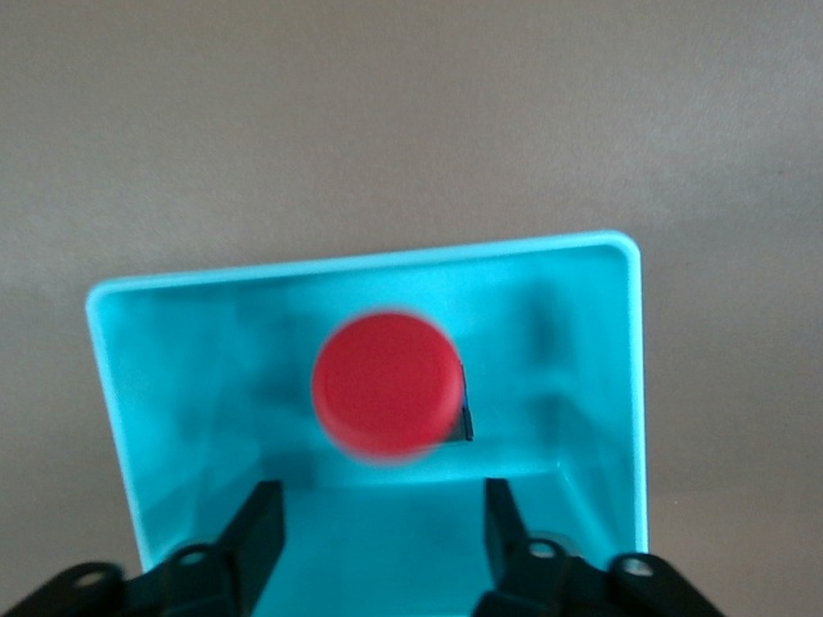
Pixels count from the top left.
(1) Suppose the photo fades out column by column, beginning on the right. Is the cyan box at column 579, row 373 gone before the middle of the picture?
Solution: yes
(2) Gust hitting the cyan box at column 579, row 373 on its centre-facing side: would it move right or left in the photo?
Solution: right
